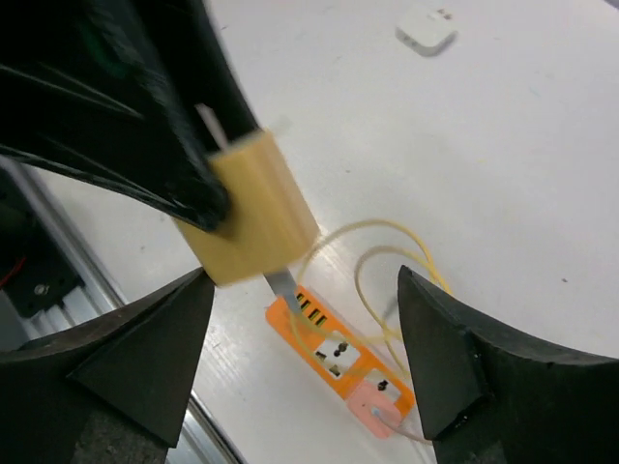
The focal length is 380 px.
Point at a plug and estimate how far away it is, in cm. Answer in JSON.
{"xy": [253, 211], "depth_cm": 12.5}
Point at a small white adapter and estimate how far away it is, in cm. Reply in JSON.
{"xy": [425, 28], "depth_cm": 48.7}
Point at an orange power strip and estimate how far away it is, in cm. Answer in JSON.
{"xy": [338, 356], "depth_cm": 35.7}
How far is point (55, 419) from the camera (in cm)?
6.3
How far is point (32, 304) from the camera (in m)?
0.411
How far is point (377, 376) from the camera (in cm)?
35.0
